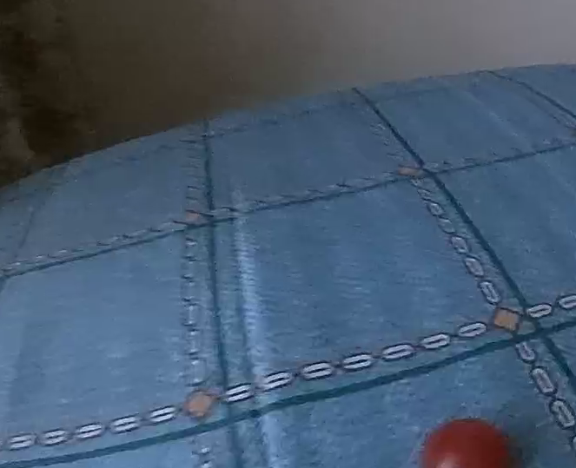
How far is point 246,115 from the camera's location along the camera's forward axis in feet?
1.42

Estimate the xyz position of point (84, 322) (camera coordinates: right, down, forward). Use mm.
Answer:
(-99, 39, 244)

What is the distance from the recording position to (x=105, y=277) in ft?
0.89

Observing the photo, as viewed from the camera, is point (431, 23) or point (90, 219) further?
point (431, 23)

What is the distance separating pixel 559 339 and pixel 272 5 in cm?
95.0

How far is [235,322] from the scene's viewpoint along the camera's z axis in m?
0.23

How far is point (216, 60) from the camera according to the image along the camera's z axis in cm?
103.7

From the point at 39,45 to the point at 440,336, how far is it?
3.231ft

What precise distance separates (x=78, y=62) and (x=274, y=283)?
3.095ft

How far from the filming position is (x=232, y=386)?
0.20 m

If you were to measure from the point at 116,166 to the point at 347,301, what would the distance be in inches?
9.59

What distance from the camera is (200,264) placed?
0.27 meters

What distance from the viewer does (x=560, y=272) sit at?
218 millimetres

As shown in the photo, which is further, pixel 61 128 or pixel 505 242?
pixel 61 128

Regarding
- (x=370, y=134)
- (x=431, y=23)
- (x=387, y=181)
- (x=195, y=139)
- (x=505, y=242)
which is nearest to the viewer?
(x=505, y=242)

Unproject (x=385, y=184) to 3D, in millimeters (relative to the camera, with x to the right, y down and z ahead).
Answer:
(55, -29, 302)

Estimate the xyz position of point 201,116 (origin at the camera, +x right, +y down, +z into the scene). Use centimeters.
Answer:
(-17.9, -24.8, 109.3)

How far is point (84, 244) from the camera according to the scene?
11.94 inches

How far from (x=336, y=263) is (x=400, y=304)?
0.04 meters

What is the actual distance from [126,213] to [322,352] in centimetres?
17.6

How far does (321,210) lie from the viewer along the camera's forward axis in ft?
0.94

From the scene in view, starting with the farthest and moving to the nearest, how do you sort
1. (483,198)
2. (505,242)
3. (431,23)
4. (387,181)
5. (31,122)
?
(431,23) > (31,122) > (387,181) > (483,198) > (505,242)

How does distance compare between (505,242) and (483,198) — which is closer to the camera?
(505,242)
